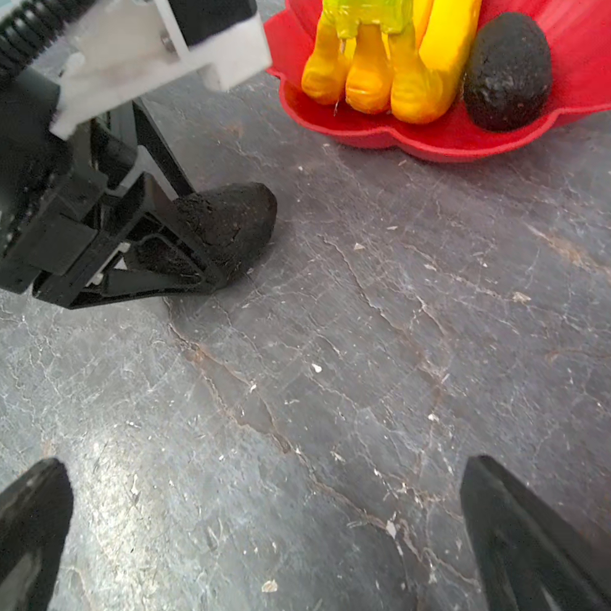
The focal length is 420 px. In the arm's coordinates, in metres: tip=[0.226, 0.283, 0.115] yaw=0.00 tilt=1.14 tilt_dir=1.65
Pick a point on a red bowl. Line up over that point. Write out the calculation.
Red bowl: pixel (594, 4)
Spot straight below the gripper: (302, 540)
Gap right in the image: about 0.222 m
Gap up in the image: about 0.278 m
Image right, in the arm's axes = (cos(yaw), sin(yaw)) = (cos(0.00), sin(0.00)) = (1.000, 0.000)
Image up, in the arm's axes = (-sin(yaw), cos(yaw)) = (0.000, 1.000)
Move = gap right * image right + gap up * image up = 0.222 * (1.000, 0.000) + 0.278 * (0.000, 1.000) = (0.222, 0.278) m
Target = tip + move = (0.226, 0.283) + (0.222, 0.278) = (0.448, 0.561) m
Distance to move = sqrt(0.222^2 + 0.278^2) = 0.356 m
Already lined up (within 0.02 m)? 0.356 >= 0.02, so no
